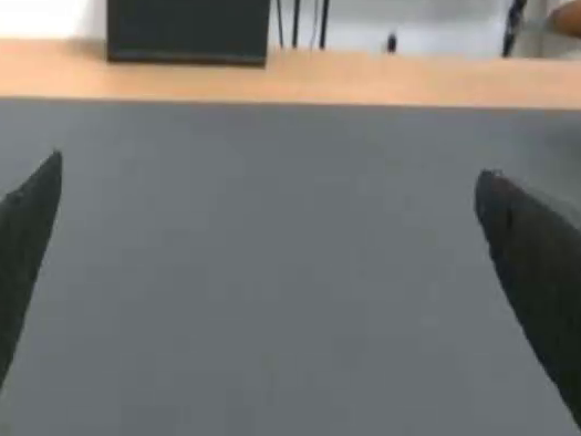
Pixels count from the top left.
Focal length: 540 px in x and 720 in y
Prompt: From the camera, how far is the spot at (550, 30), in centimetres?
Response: 213.7

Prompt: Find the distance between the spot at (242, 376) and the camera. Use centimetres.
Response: 24.7

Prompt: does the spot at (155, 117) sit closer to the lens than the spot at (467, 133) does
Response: yes

